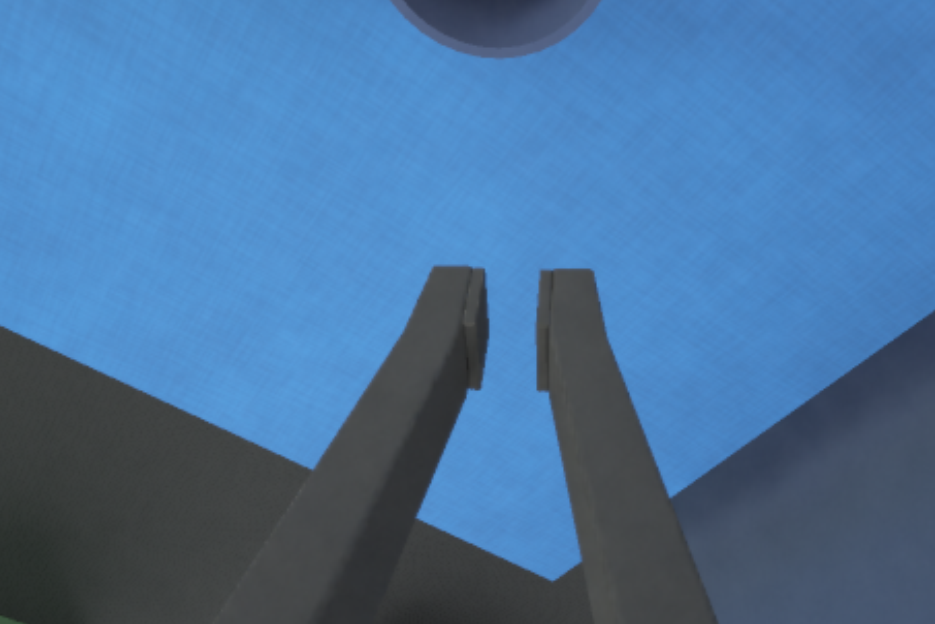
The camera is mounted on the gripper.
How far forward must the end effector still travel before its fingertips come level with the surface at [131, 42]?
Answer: ~19.9 centimeters
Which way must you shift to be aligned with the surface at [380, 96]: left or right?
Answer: Left
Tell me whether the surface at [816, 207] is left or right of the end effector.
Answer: Right
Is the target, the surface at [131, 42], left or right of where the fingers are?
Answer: Left
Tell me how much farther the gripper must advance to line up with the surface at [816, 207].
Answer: ~18.9 centimeters
